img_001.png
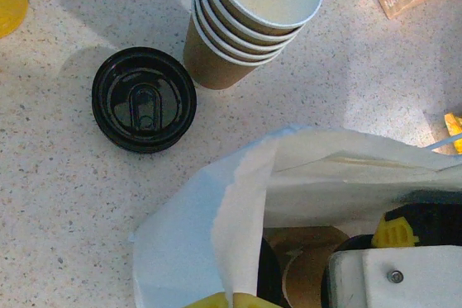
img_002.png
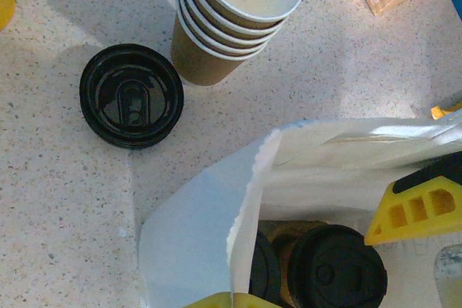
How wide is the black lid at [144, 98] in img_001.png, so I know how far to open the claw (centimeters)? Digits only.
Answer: 9.1
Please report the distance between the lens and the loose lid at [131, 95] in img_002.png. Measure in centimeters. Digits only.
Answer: 30.1
